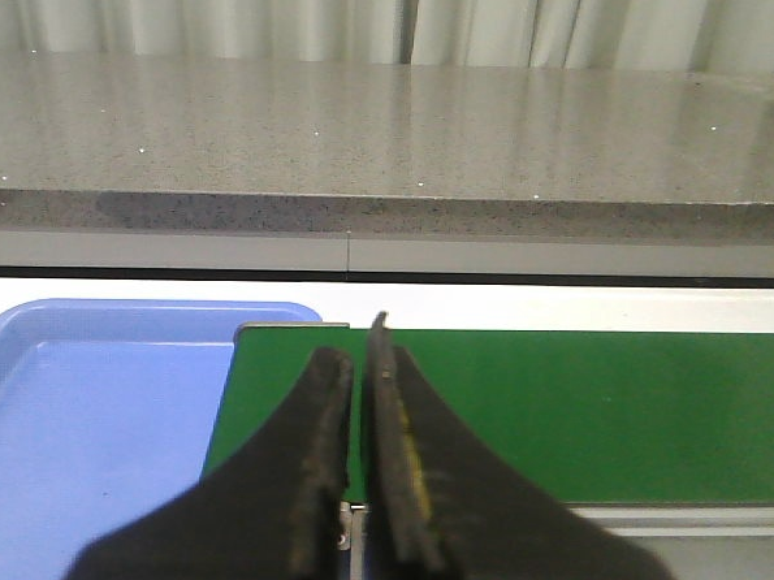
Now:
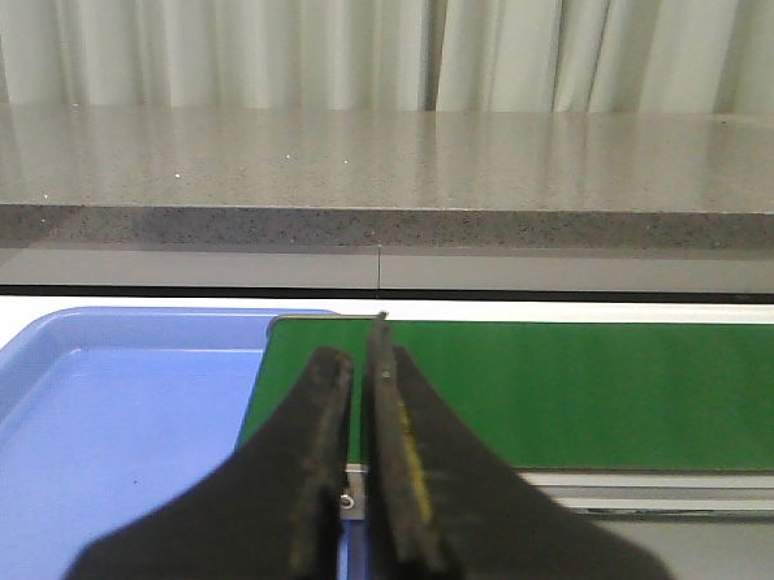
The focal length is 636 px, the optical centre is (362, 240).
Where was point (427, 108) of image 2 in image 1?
[402, 60]
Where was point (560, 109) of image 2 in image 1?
[537, 64]
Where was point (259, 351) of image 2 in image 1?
[229, 348]
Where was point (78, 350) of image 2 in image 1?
[44, 343]
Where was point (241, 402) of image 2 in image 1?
[209, 403]
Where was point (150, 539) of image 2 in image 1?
on the gripper
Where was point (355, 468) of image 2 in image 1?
hidden
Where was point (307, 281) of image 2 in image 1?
[276, 264]
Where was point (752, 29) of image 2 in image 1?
out of view
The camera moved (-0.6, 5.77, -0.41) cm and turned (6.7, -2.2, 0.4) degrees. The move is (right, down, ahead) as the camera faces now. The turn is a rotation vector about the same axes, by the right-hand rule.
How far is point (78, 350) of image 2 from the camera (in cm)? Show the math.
Same point in image 1: (44, 343)
Lens distortion: small
Corrected for the turn = (44, 343) rotated by (-6.7, 2.2, -0.4) degrees = (67, 421)
Shift in y = 421 − 350 = 71 px
Pixels from centre = 421 − 240 = 181 px
Depth = (focal length × move down − pixels from centre × move ahead) / shift = (636 × 5.77 − 181 × (-0.41)) / 71 = (3669.72 − (-74.21)) / 71 = 3743.93 / 71 = 52.7 cm
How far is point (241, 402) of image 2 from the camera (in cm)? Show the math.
Same point in image 1: (209, 403)
Lens distortion: small
Corrected for the turn = (209, 403) rotated by (-6.7, 2.2, -0.4) degrees = (231, 484)
Shift in y = 484 − 402 = 82 px
Pixels from centre = 484 − 240 = 244 px
Depth = (focal length × move down − pixels from centre × move ahead) / shift = (636 × 5.77 − 244 × (-0.41)) / 82 = (3669.72 − (-100.04)) / 82 = 3769.76 / 82 = 46.0 cm
